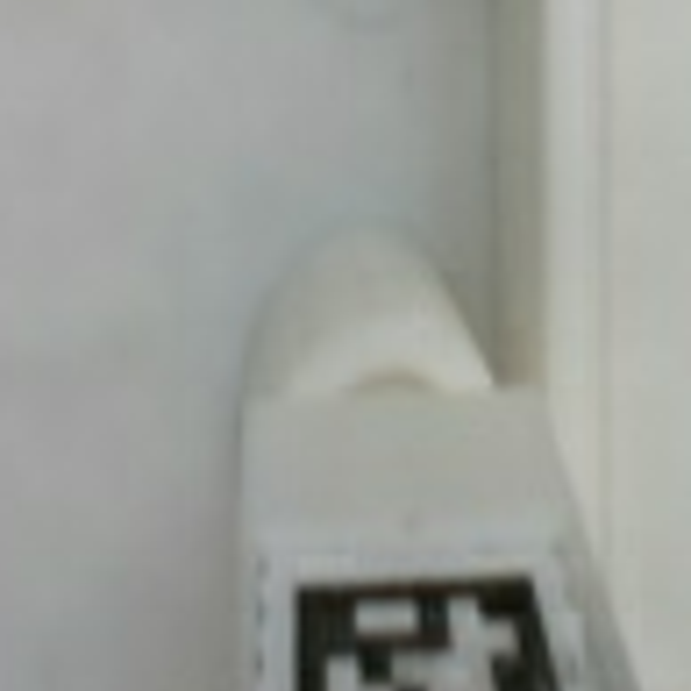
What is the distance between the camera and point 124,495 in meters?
0.153

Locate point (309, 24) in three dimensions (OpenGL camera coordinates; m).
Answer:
(-0.005, 0.024, -0.146)

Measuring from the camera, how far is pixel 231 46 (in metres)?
0.145

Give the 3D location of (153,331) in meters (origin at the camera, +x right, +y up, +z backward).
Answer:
(-0.026, 0.001, -0.150)

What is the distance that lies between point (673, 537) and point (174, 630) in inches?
2.64

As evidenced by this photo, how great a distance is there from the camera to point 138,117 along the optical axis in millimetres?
145

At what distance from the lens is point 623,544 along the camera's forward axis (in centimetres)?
13.2

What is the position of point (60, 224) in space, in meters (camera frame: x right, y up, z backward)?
(-0.037, 0.009, -0.147)

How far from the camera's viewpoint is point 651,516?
13.1cm

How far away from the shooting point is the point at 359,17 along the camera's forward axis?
146 mm

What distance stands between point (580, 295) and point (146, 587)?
65mm

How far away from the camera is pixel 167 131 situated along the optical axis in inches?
5.75

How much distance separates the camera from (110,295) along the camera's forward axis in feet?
0.488

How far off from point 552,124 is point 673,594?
0.035 meters

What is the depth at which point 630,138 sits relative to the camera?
124 millimetres
